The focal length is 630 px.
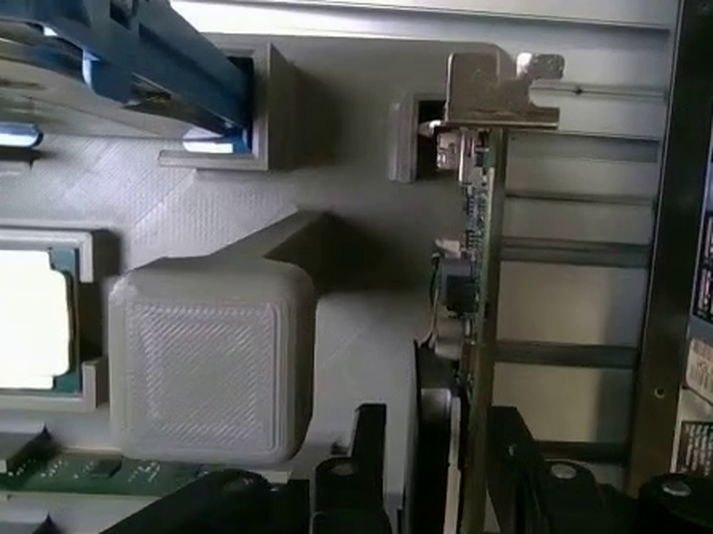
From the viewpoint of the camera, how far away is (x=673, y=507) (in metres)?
0.093

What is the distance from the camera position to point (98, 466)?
233 mm

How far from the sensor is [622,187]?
227mm

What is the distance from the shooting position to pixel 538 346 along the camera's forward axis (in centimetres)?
23.8

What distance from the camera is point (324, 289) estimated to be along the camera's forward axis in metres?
0.232

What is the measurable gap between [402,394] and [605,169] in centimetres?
11.3

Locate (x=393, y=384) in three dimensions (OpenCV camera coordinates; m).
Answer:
(0.014, 0.044, 0.236)

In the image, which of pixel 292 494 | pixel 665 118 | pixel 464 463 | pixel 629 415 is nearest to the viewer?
pixel 292 494

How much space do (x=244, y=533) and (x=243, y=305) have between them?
36mm

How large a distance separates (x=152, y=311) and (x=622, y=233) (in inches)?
7.50

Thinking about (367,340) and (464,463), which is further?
(367,340)

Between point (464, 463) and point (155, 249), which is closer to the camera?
point (464, 463)

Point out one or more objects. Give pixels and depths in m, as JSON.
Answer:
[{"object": "gpu", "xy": [477, 244], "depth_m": 0.154}, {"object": "grey parts holder", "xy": [358, 180], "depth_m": 0.226}]

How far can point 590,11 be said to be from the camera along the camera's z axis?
219 mm

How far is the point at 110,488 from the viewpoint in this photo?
0.222m

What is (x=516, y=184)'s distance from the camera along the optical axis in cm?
23.0

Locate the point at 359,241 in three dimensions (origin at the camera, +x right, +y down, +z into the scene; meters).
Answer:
(0.001, -0.009, 0.229)

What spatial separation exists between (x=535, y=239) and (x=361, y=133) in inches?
2.99
